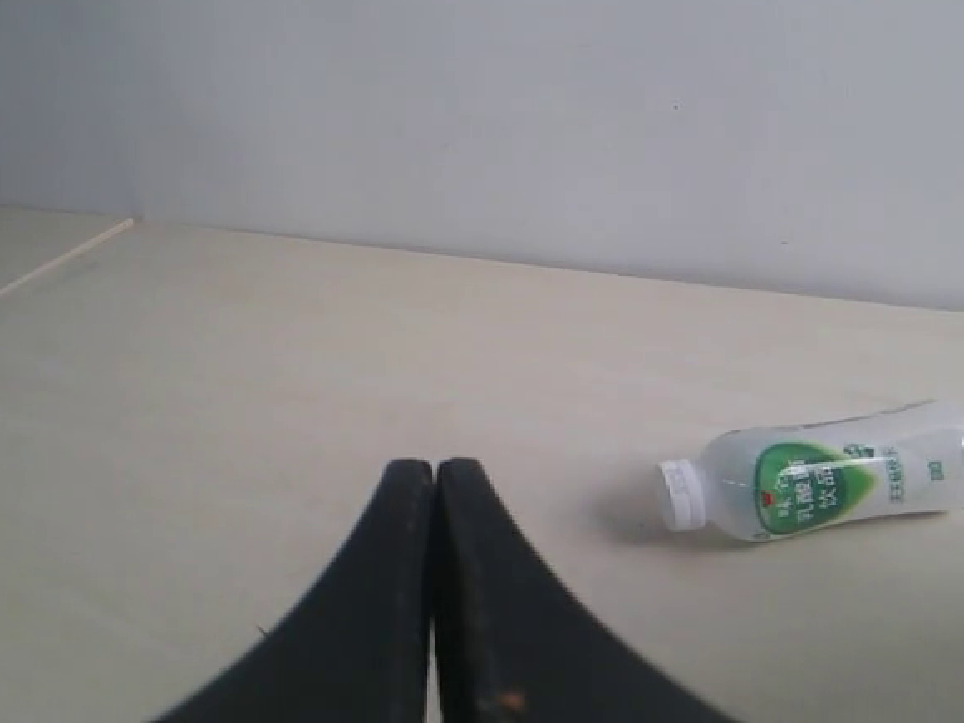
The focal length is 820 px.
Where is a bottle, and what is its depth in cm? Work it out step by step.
Position in the image: (773, 482)
Edge pixels: (806, 427), (821, 525)
Size in the image = √((821 - 806)² + (525 - 427)²) = 99 px
Real size ≈ 5.5 cm
Distance from the camera = focal length · real size / size in the image = 820 · 5.5 / 99 = 45.6 cm
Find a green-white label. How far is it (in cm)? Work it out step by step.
Position in the image: (806, 482)
Edge pixels: (755, 488), (871, 488)
Size in the image = 871 - 755 = 116 px
Real size ≈ 6.5 cm
Distance from the camera = focal length · real size / size in the image = 820 · 6.5 / 116 = 45.9 cm
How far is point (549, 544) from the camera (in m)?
0.52
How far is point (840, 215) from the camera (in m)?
0.69
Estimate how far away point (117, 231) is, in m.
1.13
